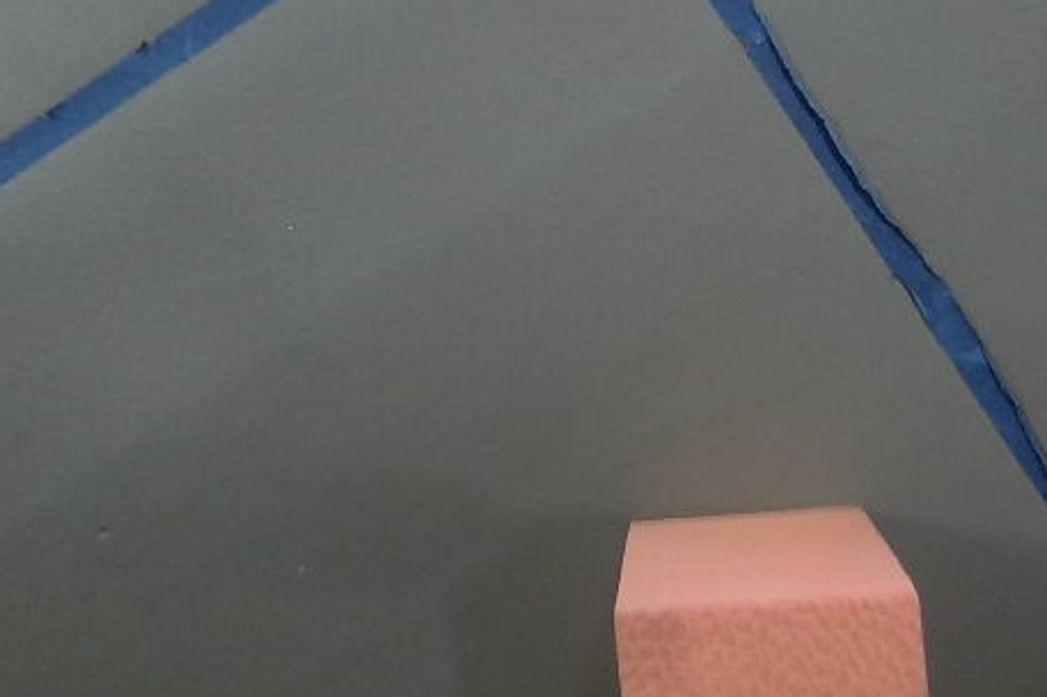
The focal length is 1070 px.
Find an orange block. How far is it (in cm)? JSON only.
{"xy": [766, 627], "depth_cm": 20.6}
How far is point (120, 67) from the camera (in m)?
0.279
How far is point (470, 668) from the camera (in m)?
0.269
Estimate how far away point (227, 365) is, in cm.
27.5
